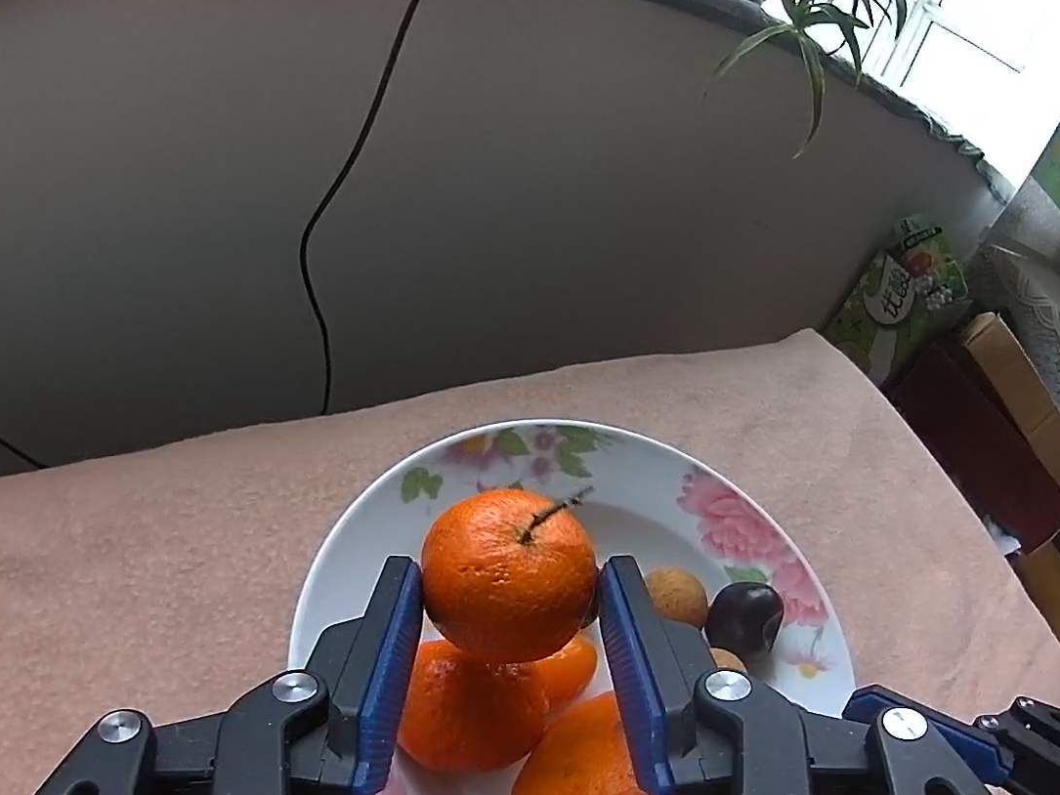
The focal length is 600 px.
The depth of the orange at column 509, row 564 is 11cm.
The orange at column 509, row 564 is roughly 3cm across.
